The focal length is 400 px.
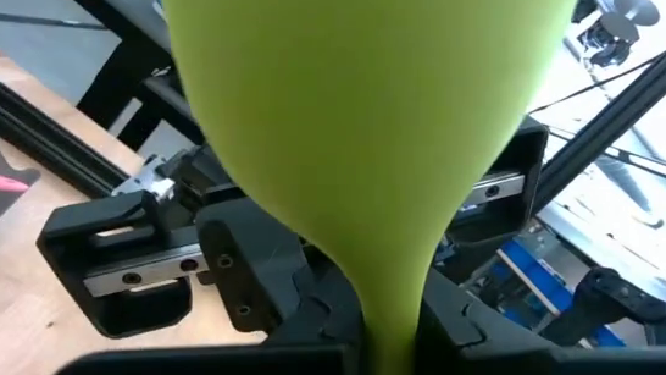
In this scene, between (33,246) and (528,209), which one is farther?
(33,246)

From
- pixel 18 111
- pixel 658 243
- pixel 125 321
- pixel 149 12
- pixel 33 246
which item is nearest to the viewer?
pixel 125 321

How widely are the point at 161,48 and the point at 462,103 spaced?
0.858 meters

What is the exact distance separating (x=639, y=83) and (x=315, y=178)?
24.84 inches

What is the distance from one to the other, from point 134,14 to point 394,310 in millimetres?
910

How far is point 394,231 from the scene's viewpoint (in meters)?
0.069

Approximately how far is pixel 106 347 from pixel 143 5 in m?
0.774

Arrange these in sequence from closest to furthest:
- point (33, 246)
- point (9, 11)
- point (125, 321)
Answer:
point (125, 321), point (33, 246), point (9, 11)

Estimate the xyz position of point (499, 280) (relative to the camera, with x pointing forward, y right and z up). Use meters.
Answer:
(4.609, 1.971, -1.098)

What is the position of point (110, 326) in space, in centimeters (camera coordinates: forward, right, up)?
(15.3, -8.7, -5.4)

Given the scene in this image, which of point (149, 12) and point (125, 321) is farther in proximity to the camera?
point (149, 12)

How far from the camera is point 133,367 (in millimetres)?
36

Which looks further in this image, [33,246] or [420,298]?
[33,246]

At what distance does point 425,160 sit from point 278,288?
73 millimetres

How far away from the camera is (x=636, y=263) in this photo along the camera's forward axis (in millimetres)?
4221

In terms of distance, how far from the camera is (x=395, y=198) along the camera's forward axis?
0.066 meters

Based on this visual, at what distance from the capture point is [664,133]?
3430mm

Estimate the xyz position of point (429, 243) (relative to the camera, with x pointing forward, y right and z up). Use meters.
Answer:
(0.074, 0.018, -0.011)

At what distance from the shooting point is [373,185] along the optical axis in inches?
2.57

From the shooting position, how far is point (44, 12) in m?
2.969

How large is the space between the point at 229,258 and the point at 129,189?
48.4cm

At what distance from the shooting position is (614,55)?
3.489 m

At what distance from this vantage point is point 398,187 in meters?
0.065
